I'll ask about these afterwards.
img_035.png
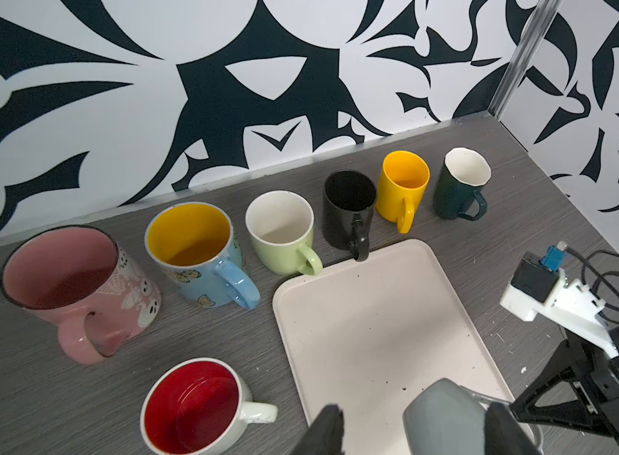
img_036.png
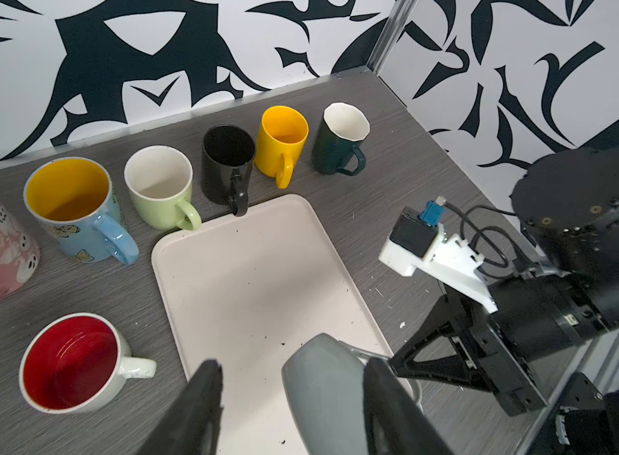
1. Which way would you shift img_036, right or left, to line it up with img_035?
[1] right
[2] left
1
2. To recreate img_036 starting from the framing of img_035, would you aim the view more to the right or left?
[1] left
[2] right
2
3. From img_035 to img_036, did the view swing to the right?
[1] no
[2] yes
2
